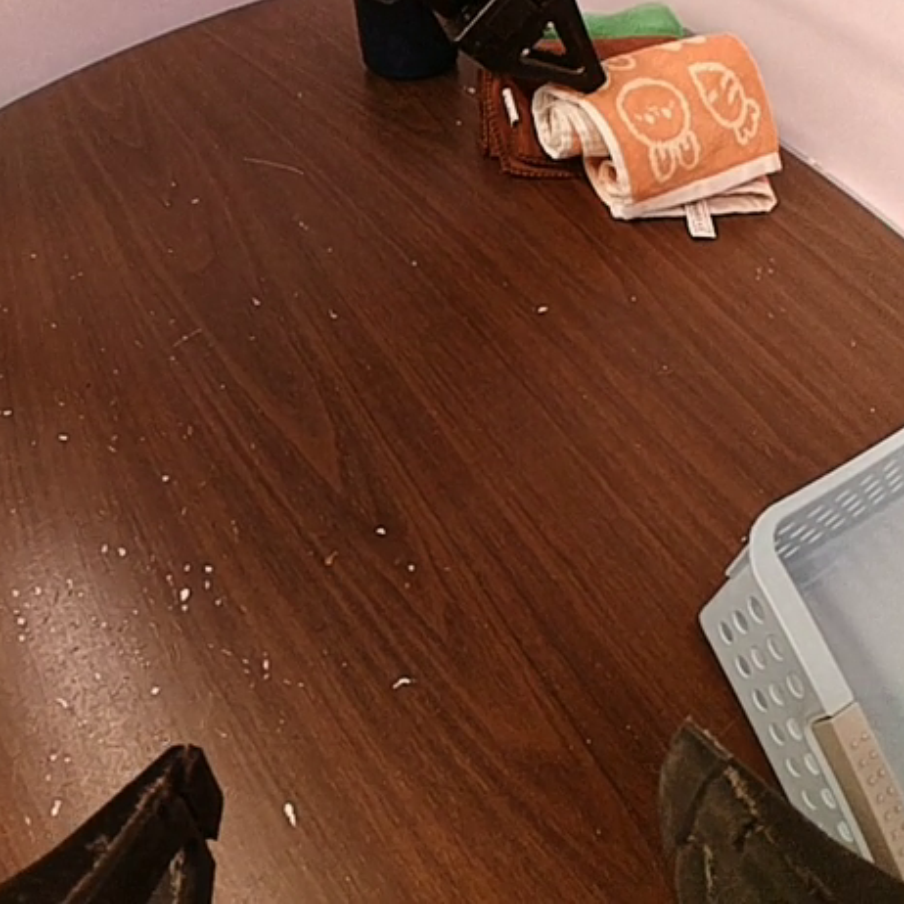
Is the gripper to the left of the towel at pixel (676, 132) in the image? yes
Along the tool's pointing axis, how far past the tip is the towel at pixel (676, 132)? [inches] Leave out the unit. 12.8
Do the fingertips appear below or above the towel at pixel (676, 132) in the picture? below
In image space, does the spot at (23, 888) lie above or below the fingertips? below
